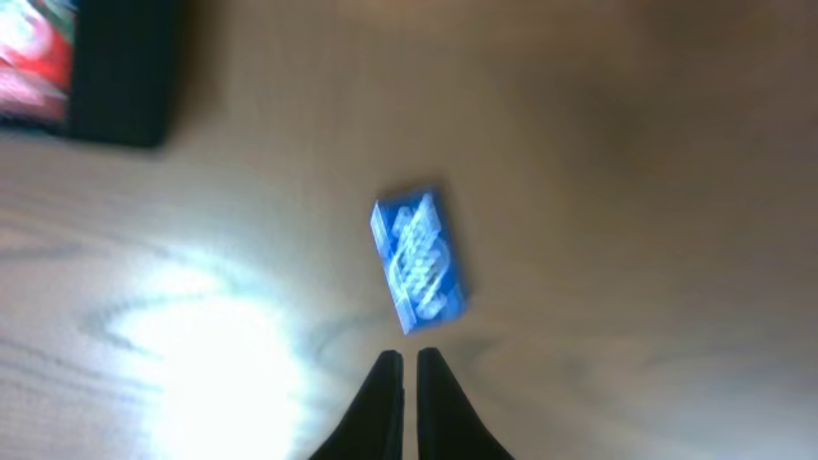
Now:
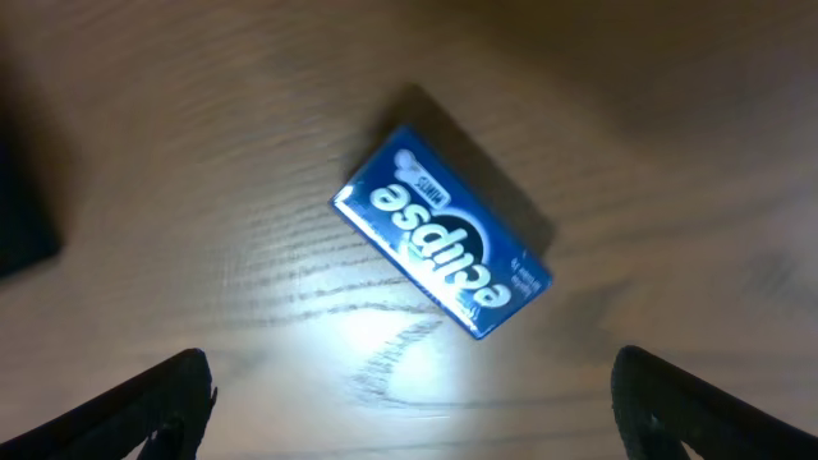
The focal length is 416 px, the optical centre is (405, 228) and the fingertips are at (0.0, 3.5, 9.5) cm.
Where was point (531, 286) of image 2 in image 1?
[450, 313]
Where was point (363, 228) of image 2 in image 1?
[377, 240]
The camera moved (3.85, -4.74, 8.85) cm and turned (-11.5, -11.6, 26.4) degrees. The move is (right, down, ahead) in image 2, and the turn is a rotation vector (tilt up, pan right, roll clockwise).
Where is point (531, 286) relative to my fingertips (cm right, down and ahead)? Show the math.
In image 1: (450, 313)
Lens distortion: small
Corrected for the turn = (450, 313) rotated by (11.5, 11.6, -26.4) degrees = (550, 184)
Disparity in y = 184 - 286 = -102 px
Pixels from centre = 184 - 228 = -44 px
Depth = (focal length * move down - pixels from centre * move ahead) / disparity = (416 * (-4.74) - (-44) * 8.85) / (-102) = (-1971.84 - (-389.4)) / (-102) = -1582.44 / (-102) = 15.5 cm
Right of the camera = (x - centre x) * depth / focal length = (531 - 405) * 15.5 / 416 = 4.7 cm
Down from the camera = (y - centre y) * depth / focal length = (286 - 228) * 15.5 / 416 = 2.2 cm
From the fingertips = (right, down, depth) - fingertips = (4.7, 2.2, 15.5) - (0.0, 3.5, 9.5) = (4.7, -1.3, 6.0) cm
Between the fingers? no
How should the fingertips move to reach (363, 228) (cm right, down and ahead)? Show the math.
In image 1: (377, 240)
Lens distortion: small
Corrected for the turn = (377, 240) rotated by (11.5, 11.6, -26.4) degrees = (448, 150)
Disparity in x = 448 - 363 = 85 px
Pixels from centre = 448 - 405 = 43 px
Depth = (focal length * move right - pixels from centre * move ahead) / disparity = (416 * 3.85 - 43 * 8.85) / 85 = (1601.6 - 380.55) / 85 = 1221.05 / 85 = 14.4 cm
Right of the camera = (x - centre x) * depth / focal length = (363 - 405) * 14.4 / 416 = -1.5 cm
Down from the camera = (y - centre y) * depth / focal length = (228 - 228) * 14.4 / 416 = 0.0 cm
From the fingertips = (right, down, depth) - fingertips = (-1.5, 0.0, 14.4) - (0.0, 3.5, 9.5) = (-1.5, -3.5, 4.9) cm
Between the fingers? no
